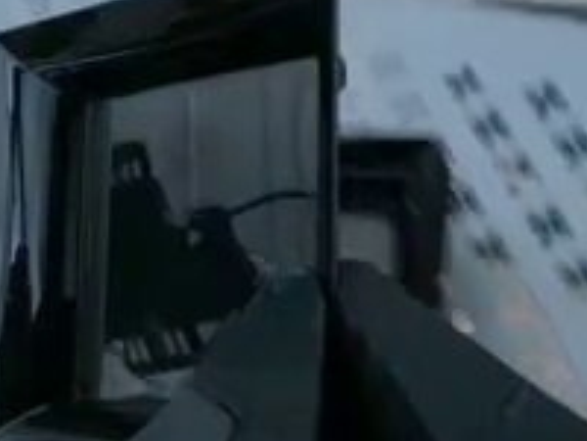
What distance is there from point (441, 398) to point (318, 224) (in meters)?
0.041

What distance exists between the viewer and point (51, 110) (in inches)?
5.23

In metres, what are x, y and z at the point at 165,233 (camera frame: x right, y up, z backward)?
(-0.017, -0.002, -0.126)

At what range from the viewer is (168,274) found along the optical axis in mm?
125

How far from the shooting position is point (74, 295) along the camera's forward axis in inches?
5.21

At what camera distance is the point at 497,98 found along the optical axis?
0.181 metres

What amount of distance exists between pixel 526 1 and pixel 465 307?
4.152 ft

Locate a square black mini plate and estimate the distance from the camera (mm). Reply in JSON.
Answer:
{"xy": [159, 192], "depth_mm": 127}

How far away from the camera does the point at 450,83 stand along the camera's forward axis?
0.185m

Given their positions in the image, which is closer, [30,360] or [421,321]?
[421,321]

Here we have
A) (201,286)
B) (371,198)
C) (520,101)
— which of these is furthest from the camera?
(520,101)

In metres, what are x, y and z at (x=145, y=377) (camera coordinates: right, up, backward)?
(-0.020, -0.021, -0.127)

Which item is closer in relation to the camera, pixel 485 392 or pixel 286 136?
pixel 485 392

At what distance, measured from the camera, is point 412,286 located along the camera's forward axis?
15.2 centimetres

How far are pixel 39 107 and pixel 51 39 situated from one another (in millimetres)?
10

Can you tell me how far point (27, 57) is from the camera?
13.1cm

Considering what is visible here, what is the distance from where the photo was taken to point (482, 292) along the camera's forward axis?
0.169 m
